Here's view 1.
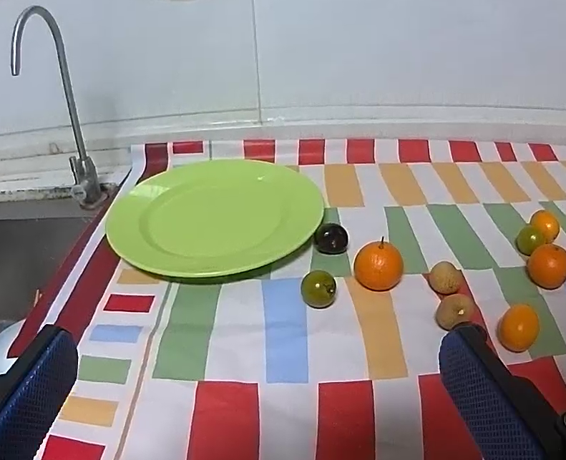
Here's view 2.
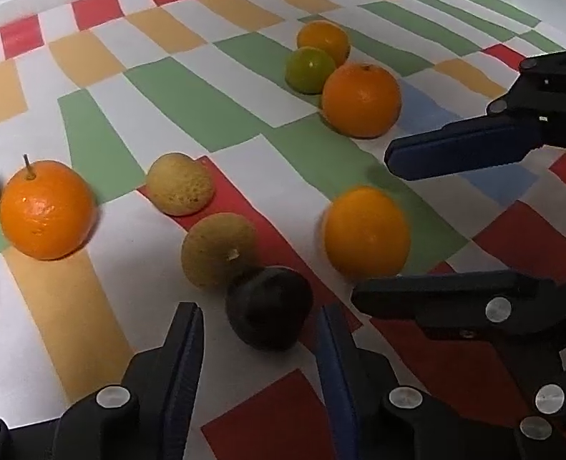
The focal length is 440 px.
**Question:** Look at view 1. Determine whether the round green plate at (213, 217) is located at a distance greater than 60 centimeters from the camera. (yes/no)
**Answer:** No.

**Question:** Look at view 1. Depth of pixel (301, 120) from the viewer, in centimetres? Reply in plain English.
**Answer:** Along the camera's viewing axis, pixel (301, 120) is 57.3 centimeters out.

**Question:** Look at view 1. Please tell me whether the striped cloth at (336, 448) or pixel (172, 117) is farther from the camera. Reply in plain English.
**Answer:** Of the striped cloth at (336, 448) and pixel (172, 117), the more remote from the camera is pixel (172, 117).

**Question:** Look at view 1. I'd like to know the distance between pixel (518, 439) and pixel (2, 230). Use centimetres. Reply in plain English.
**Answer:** Between pixel (518, 439) and pixel (2, 230), the distance is 61.5 centimeters.

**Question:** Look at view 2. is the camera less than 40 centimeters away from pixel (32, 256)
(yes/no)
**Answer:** Yes.

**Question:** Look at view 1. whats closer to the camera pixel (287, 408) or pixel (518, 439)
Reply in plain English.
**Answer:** Of pixel (287, 408) and pixel (518, 439), the shallower in depth is pixel (518, 439).

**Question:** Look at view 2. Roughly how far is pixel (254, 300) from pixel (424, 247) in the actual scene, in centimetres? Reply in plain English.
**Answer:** Measured point to point, pixel (254, 300) and pixel (424, 247) are 7.9 centimeters apart.

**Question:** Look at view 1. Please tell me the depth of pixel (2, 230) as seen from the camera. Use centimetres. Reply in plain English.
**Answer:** Measured from the camera, pixel (2, 230) is 51.1 centimeters away.

